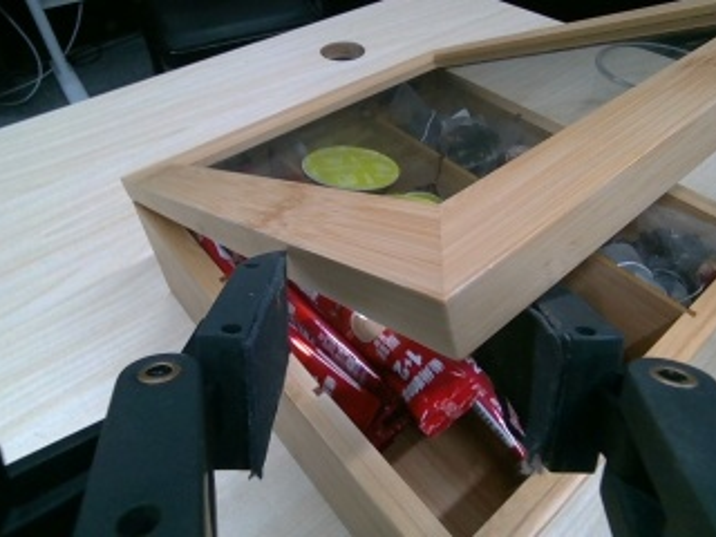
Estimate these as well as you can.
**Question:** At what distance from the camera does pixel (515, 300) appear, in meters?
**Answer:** ~0.089 meters

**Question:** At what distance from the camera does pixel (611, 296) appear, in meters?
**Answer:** ~0.221 meters

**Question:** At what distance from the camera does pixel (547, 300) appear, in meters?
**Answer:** ~0.091 meters

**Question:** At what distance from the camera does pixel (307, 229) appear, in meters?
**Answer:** ~0.128 meters

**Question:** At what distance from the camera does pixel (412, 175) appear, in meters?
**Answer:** ~0.265 meters

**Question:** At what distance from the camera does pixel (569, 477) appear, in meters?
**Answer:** ~0.157 meters

